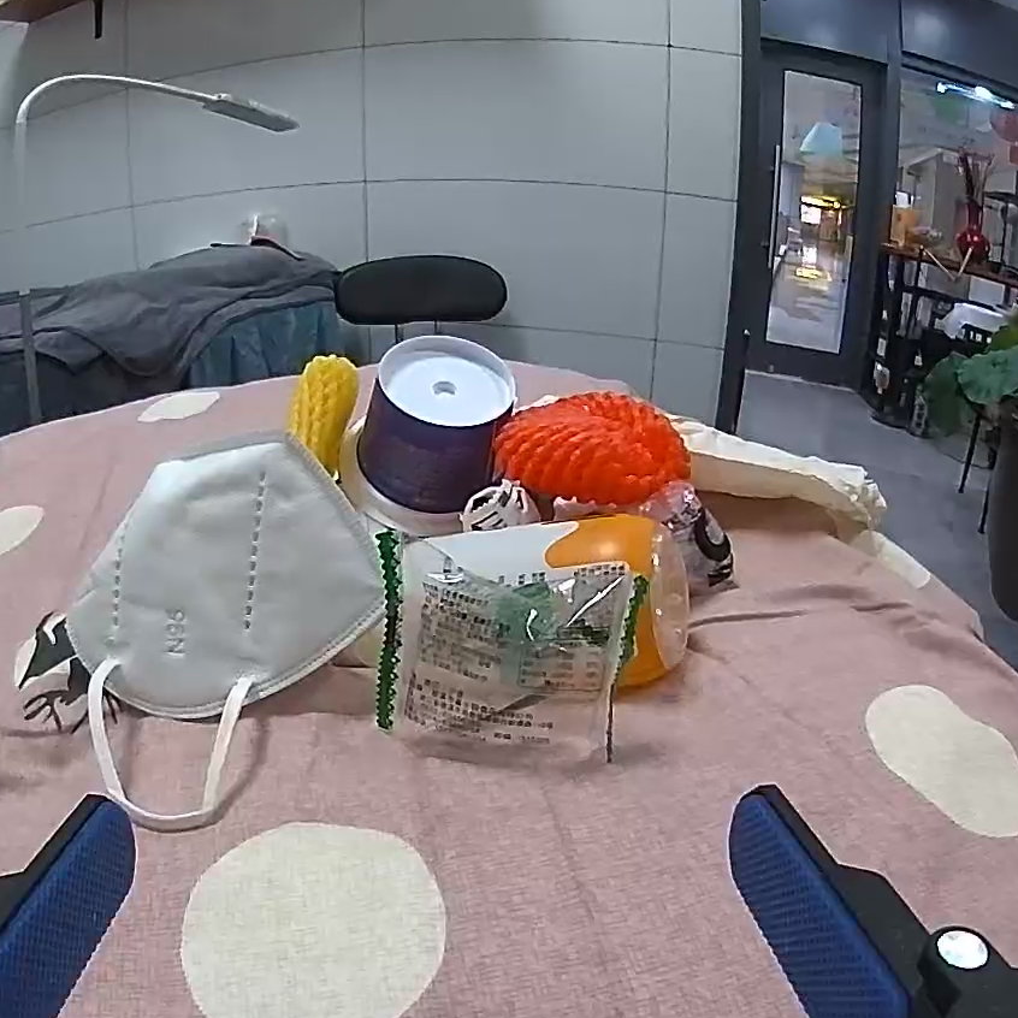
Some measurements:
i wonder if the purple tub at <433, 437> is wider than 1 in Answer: Yes
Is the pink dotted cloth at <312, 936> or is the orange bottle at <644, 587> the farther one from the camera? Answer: orange bottle
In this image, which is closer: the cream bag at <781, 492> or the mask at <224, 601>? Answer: mask
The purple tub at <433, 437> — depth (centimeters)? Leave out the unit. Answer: 31.5
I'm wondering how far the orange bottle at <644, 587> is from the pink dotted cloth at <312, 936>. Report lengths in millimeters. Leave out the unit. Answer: 140
